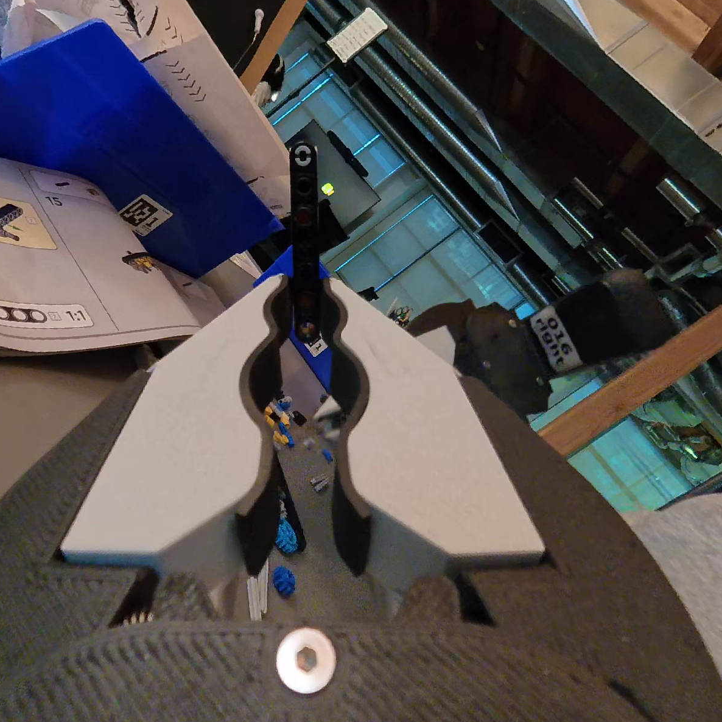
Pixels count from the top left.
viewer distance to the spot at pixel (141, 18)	26.3cm
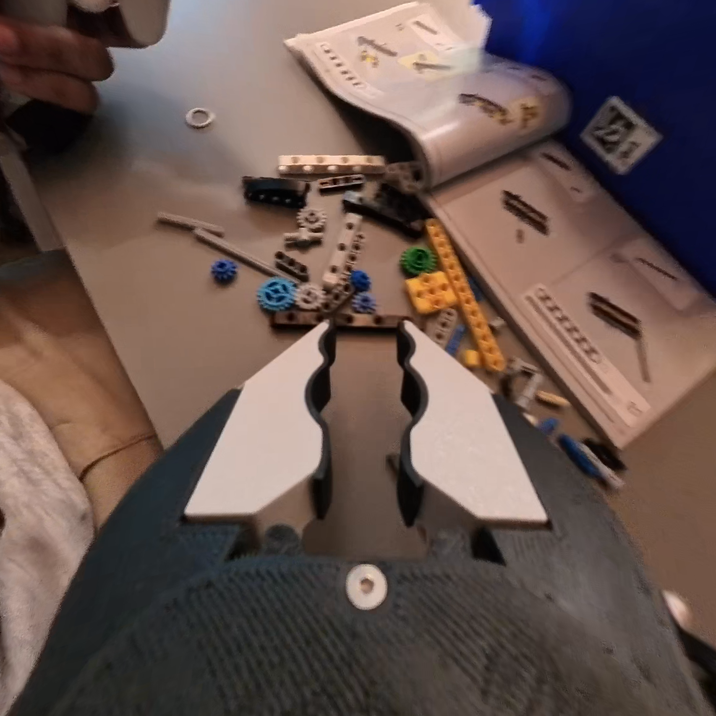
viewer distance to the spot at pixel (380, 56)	25.6cm
